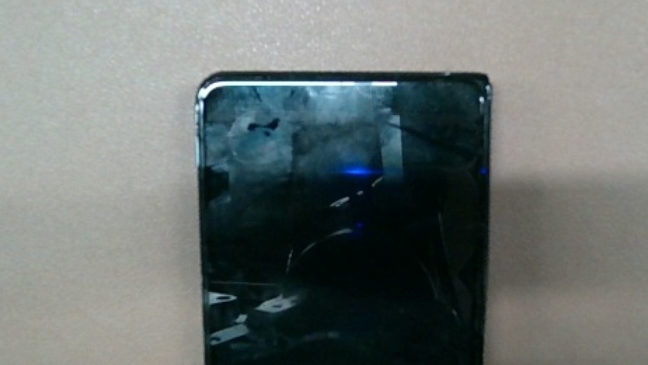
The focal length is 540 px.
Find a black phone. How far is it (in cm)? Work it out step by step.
Position in the image: (344, 181)
Edges: (204, 296), (484, 296)
Span in the image = 484 - 204 = 280 px
Physical span: about 7.0 cm
Depth = focal length * physical span / span in the image = 540 * 7.0 / 280 = 13.5 cm
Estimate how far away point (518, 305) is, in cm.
14.8
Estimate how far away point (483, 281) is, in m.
0.14
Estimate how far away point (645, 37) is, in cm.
14.0
